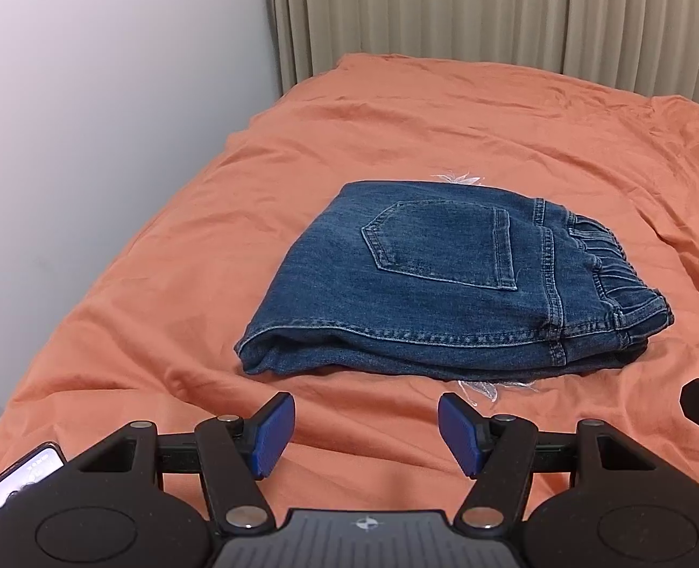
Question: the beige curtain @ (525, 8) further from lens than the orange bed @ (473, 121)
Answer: Yes

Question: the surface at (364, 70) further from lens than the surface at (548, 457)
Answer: Yes

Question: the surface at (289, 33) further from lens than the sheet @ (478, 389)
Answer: Yes

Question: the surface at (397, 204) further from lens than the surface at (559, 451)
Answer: Yes

